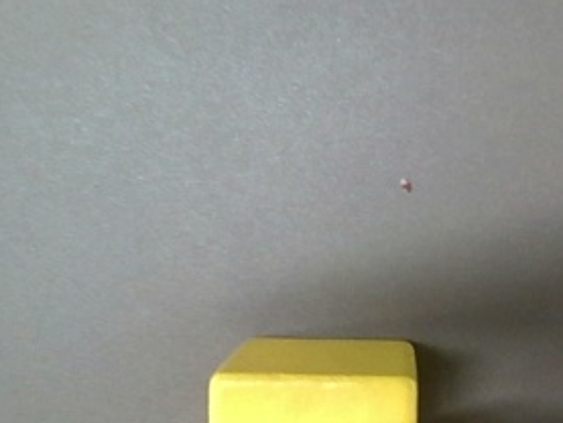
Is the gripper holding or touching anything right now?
No gripper fingers are visible in the photo, so I can't see it holding or touching anything.
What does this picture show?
It shows a yellow block at the bottom edge of a mostly bare grey surface.
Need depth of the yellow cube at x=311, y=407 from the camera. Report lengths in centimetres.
18.5
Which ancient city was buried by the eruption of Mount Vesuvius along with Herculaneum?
Pompeii was buried by that eruption in AD 79.
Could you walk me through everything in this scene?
A yellow block with rounded edges sits at the bottom of the view, partly cut off by the edge of the photo. It's on a plain grey surface with a tiny reddish and pale speck on it. Soft shadows fall to the right of the block.
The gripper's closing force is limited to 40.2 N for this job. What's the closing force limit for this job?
The closing force is limited to 40.2 N.
